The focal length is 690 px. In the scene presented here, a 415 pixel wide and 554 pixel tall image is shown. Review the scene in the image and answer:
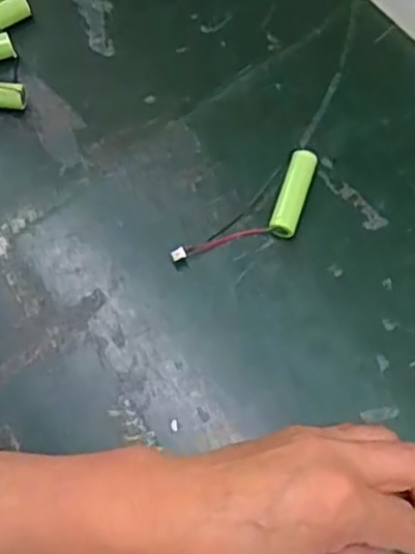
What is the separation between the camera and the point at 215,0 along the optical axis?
44.5 centimetres

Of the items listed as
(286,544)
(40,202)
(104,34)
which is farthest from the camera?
(104,34)

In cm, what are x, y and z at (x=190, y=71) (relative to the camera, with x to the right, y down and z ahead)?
(-1.0, -12.4, 42.2)

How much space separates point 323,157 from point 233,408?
0.503 ft

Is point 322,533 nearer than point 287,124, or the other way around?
point 322,533

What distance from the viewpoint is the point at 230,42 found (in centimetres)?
43.4

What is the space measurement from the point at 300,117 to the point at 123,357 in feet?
0.58

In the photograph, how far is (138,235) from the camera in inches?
14.97

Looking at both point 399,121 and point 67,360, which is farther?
point 399,121

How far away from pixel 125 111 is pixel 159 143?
0.03 meters

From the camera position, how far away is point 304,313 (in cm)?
36.8

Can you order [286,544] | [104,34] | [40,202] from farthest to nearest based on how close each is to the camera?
[104,34], [40,202], [286,544]

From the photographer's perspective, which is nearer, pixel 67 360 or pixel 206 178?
pixel 67 360

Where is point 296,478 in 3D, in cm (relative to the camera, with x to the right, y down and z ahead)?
(3.5, 7.9, 26.7)

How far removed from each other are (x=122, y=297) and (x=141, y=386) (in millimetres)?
50

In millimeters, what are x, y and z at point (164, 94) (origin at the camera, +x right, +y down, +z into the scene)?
(-26, -109, 417)

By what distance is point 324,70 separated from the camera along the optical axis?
0.42 meters

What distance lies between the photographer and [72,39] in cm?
43.1

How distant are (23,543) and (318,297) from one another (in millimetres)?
192

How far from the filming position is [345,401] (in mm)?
351

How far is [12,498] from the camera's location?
0.899 ft

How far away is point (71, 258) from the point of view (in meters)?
0.37

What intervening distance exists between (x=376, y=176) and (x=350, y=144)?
0.03m
